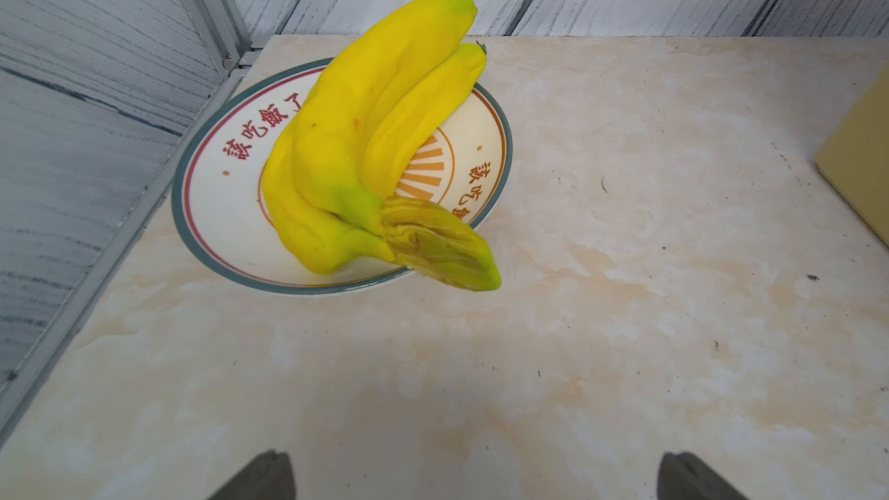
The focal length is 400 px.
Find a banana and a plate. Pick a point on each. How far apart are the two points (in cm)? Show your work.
Banana: pixel (435, 97), depth ≈ 24.3 cm
Plate: pixel (455, 174), depth ≈ 24.7 cm
Difference across the image ≈ 4.5 cm
Depth difference = 24.7 - 24.3 = 0.4 cm
Total distance = √(difference across the image² + depth difference²) = √(4.5² + 0.4²) = 4.5 cm
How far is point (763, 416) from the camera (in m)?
0.172
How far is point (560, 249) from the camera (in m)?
0.225
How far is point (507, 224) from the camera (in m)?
0.235
